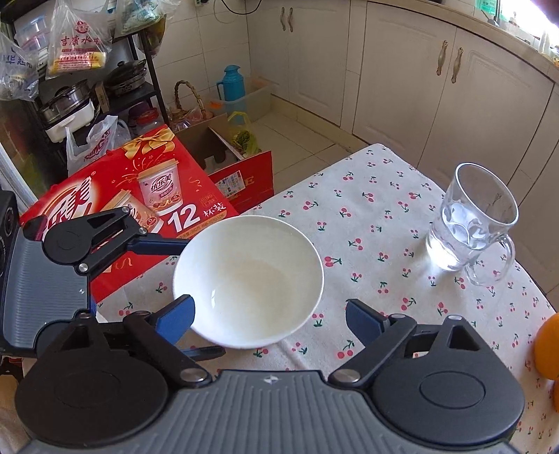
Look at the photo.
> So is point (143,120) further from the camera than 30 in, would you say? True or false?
true
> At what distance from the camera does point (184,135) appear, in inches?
I'd estimate 31.8 in.
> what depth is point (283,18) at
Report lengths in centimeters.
It's 99.0 cm away.
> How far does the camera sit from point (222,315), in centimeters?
Maybe 19.8 cm.
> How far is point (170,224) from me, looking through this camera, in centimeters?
Roughly 32.4 cm.
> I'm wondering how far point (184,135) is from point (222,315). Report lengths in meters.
Straight line: 0.782 m.
